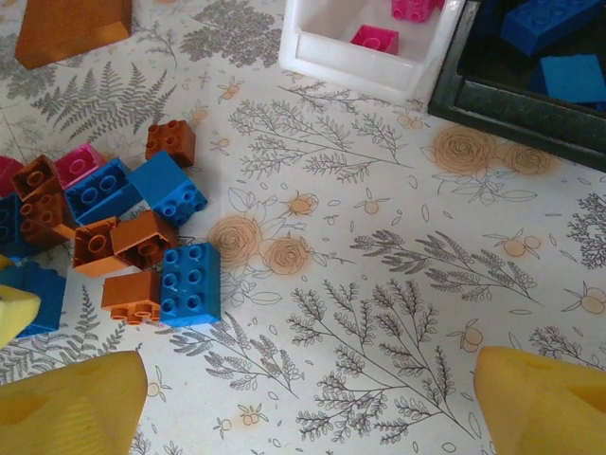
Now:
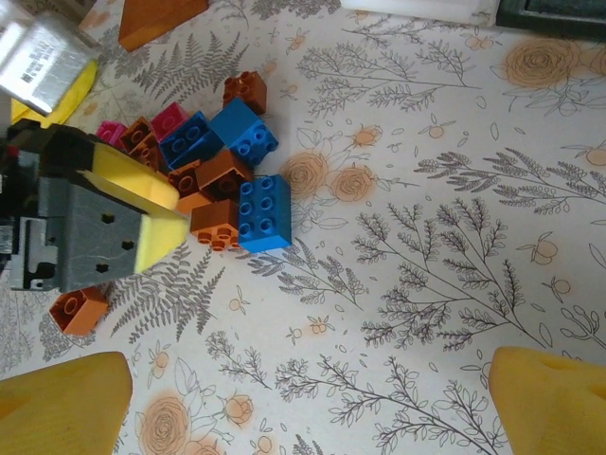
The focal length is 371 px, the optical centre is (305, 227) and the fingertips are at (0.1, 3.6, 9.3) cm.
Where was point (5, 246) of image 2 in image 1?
out of view
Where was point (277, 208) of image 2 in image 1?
[206, 282]
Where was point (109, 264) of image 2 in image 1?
out of view
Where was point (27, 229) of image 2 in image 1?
out of view
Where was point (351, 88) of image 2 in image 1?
[287, 150]
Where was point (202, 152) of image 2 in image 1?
[118, 207]
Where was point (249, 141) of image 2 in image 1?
[175, 202]
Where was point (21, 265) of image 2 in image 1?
out of view
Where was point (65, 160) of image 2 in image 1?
out of view
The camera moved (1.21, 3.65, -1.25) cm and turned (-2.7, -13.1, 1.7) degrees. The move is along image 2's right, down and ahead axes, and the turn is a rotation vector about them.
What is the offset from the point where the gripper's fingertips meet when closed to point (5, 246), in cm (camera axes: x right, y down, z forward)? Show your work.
Same point in image 1: out of view, so can't triangulate
Depth ≈ 16.5 cm
Right of the camera ≈ -13.6 cm
Down from the camera ≈ 0.9 cm
Offset = (right, down, depth) - fingertips = (-13.6, 0.9, 16.5) - (0.1, 3.6, 9.3) = (-13.7, -2.7, 7.2) cm
Would the fingertips close on that exact spot? no
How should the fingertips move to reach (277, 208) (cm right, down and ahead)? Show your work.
Same point in image 1: (206, 282)
Lens distortion: small
With the camera's turn undone = (206, 282) rotated by (2.7, 13.1, -1.7) degrees = (295, 264)
Disparity in y = 264 - 208 = 56 px
Pixels from centre = 264 - 227 = 37 px
Depth = (focal length · move down - pixels from centre · move ahead) / disparity = (371 · 3.65 - 37 · (-1.25)) / 56 = (1354.15 - (-46.25)) / 56 = 1400.4 / 56 = 25.0 cm
Right of the camera = (x - centre x) · depth / focal length = (277 - 305) · 25.0 / 371 = -1.9 cm
Down from the camera = (y - centre y) · depth / focal length = (208 - 227) · 25.0 / 371 = -1.3 cm
Offset = (right, down, depth) - fingertips = (-1.9, -1.3, 25.0) - (0.1, 3.6, 9.3) = (-2.0, -4.9, 15.7) cm
Would the fingertips close on that exact spot? no
